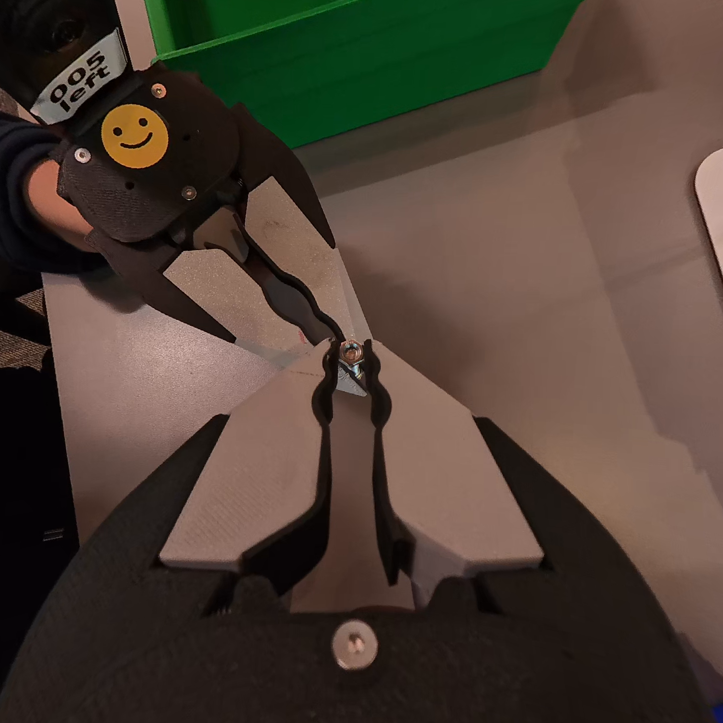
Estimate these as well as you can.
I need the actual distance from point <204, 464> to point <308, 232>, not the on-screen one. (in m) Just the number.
0.121
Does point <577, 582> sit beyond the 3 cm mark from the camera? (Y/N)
Y
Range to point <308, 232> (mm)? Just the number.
172
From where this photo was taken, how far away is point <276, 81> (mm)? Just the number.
250
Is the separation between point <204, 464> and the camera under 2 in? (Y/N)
N
